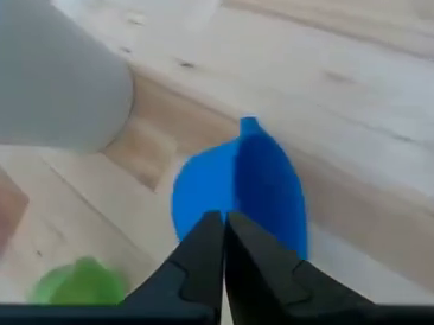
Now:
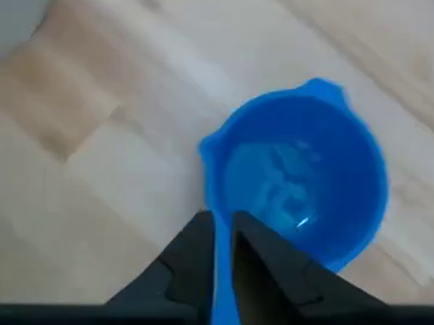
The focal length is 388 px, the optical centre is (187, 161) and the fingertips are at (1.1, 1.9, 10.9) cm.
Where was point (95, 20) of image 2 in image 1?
[158, 91]
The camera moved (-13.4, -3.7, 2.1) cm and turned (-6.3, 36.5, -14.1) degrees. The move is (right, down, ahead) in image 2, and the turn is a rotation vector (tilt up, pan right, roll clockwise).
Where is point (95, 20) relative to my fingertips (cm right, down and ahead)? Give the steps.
Same point in image 1: (158, 91)
Lens distortion: small
With the camera's turn undone = (158, 91) rotated by (6.3, -36.5, 14.1) degrees = (-116, -28)
Shift in x = -116 - 95 = -211 px
Pixels from centre = -116 - 187 = -303 px
Depth = (focal length * move right - pixels from centre * move ahead) / shift = (388 * (-13.4) - (-303) * 2.1) / (-211) = (-5199.2 - (-636.3)) / (-211) = -4562.9 / (-211) = 21.6 cm
Right of the camera = (x - centre x) * depth / focal length = (95 - 187) * 21.6 / 388 = -5.1 cm
Down from the camera = (y - centre y) * depth / focal length = (20 - 161) * 21.6 / 388 = -7.8 cm
Offset = (right, down, depth) - fingertips = (-5.1, -7.8, 21.6) - (1.1, 1.9, 10.9) = (-6.2, -9.7, 10.7) cm
Between the fingers? no
